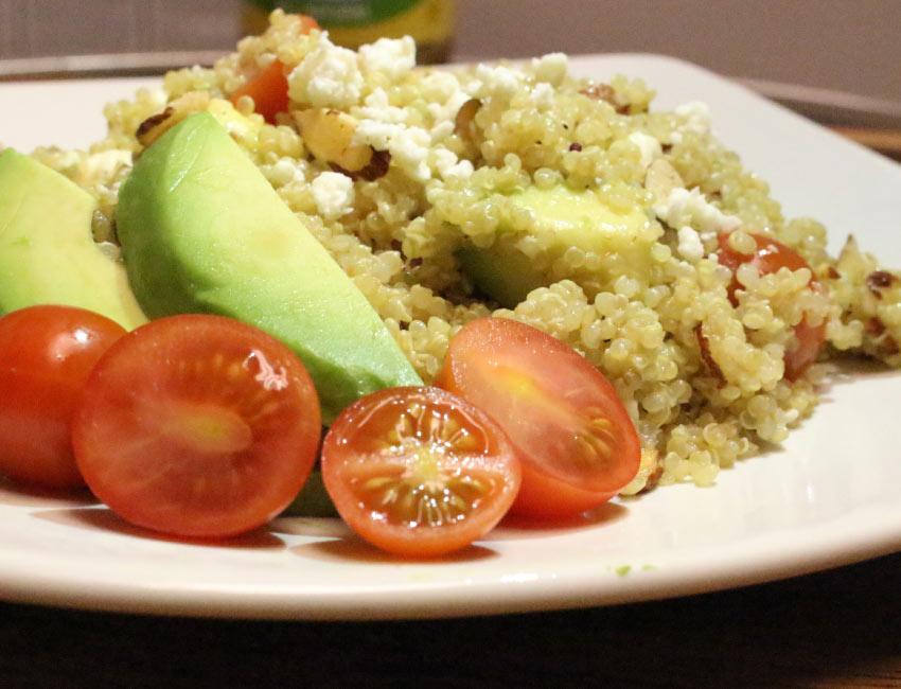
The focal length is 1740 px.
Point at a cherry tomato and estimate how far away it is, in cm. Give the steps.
Location: (197, 427)
Endpoints: (72, 434), (320, 419)
Apparent size = sqrt((320 - 72)**2 + (434 - 419)**2) = 248 px
True size ~ 2.7 cm
Distance from the camera = focal length * true size / apparent size = 1740 * 2.7 / 248 = 18.9 cm
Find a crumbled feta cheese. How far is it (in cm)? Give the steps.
Location: (694, 212)
Endpoints: (655, 204), (739, 226)
Apparent size = sqrt((739 - 655)**2 + (226 - 204)**2) = 87 px
True size ~ 1.2 cm
Distance from the camera = focal length * true size / apparent size = 1740 * 1.2 / 87 = 24.0 cm
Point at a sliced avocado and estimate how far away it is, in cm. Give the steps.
Location: (248, 262)
Endpoints: (136, 164), (396, 385)
Apparent size = sqrt((396 - 136)**2 + (385 - 164)**2) = 341 px
True size ~ 4.1 cm
Distance from the camera = focal length * true size / apparent size = 1740 * 4.1 / 341 = 20.9 cm
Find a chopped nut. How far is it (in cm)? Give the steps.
Location: (335, 140)
Endpoints: (299, 110), (380, 175)
Apparent size = sqrt((380 - 299)**2 + (175 - 110)**2) = 104 px
True size ~ 1.4 cm
Distance from the camera = focal length * true size / apparent size = 1740 * 1.4 / 104 = 23.4 cm
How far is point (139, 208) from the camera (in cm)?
21.4
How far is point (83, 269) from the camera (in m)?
0.22
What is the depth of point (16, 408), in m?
0.20
